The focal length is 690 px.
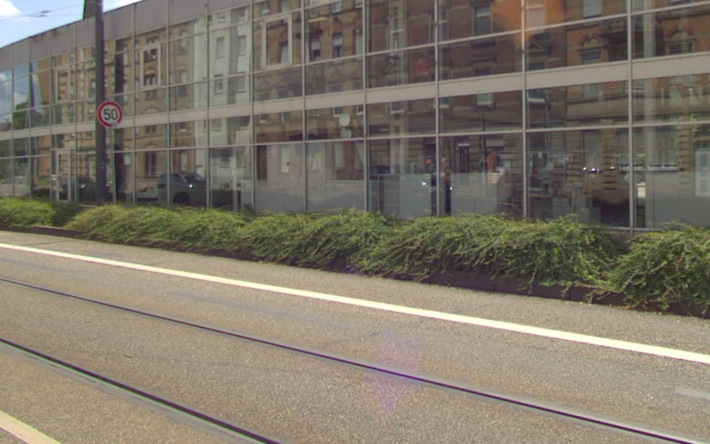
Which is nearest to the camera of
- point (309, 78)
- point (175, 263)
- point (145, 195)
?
point (175, 263)

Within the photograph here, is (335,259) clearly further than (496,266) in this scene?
Yes

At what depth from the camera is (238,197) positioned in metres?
22.0

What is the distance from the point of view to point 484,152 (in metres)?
33.0

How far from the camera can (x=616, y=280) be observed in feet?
26.0

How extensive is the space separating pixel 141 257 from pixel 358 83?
6.96 meters

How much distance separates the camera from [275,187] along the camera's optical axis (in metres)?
19.6

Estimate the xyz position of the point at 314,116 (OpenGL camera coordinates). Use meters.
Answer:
(-1.10, 2.83, -18.89)

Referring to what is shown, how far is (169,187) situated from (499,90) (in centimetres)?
1254

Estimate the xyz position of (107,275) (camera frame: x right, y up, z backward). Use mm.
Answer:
(-3659, -747, -10534)

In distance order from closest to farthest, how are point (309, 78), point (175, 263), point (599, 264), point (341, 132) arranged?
point (599, 264) < point (175, 263) < point (309, 78) < point (341, 132)

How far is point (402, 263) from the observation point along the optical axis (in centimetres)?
974

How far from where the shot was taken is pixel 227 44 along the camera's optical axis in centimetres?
2055

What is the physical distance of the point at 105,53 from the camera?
2537cm

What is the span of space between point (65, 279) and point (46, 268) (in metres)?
1.64

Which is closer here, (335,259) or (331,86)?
(335,259)

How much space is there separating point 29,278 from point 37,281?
34cm

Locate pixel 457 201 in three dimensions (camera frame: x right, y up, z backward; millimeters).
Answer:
(2306, 458, -15408)

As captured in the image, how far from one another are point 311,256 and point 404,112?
7317 mm

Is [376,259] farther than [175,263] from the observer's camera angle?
No

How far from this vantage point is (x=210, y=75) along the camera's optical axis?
69.1 feet

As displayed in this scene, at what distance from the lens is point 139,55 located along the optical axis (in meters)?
23.5

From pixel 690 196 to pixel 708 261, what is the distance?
6.05 metres
